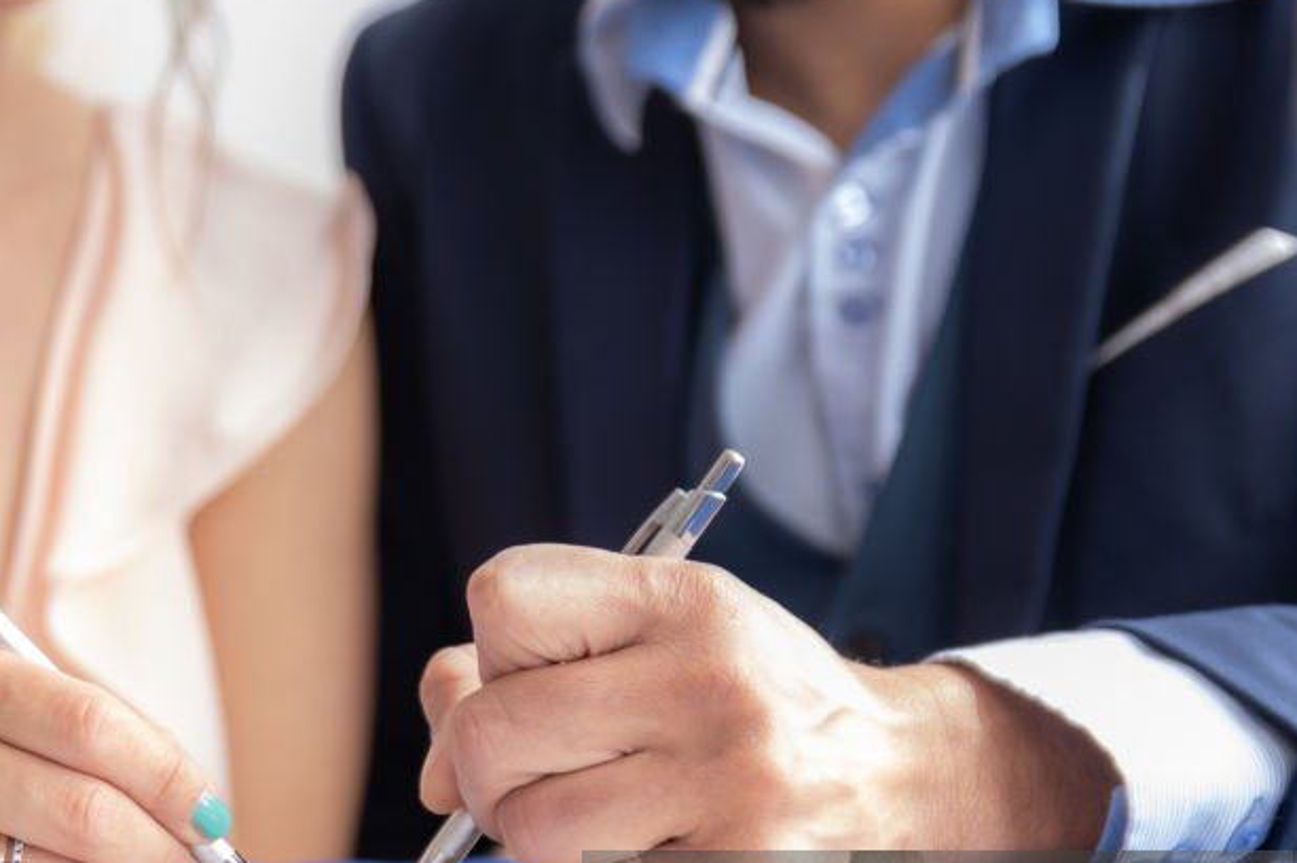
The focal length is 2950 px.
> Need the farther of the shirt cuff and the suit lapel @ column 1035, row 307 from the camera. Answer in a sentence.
Of the two, the shirt cuff and the suit lapel @ column 1035, row 307, the farther is the suit lapel.
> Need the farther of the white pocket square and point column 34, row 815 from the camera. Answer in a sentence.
Of the two, the white pocket square and point column 34, row 815, the farther is the white pocket square.
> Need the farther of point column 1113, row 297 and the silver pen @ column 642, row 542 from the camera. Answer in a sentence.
Of the two, point column 1113, row 297 and the silver pen @ column 642, row 542, the farther is point column 1113, row 297.
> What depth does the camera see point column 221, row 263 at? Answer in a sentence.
Seen from the camera, point column 221, row 263 lies at a depth of 1.011 m.
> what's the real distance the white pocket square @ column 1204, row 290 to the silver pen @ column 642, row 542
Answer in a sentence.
Taking depth into account, the white pocket square @ column 1204, row 290 and the silver pen @ column 642, row 542 are 0.294 m apart.
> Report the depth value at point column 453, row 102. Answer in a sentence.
In this image, the depth of point column 453, row 102 is roughly 1.017 m.
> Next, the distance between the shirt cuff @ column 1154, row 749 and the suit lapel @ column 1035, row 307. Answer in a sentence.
A straight line from the shirt cuff @ column 1154, row 749 to the suit lapel @ column 1035, row 307 would be 0.251 m long.
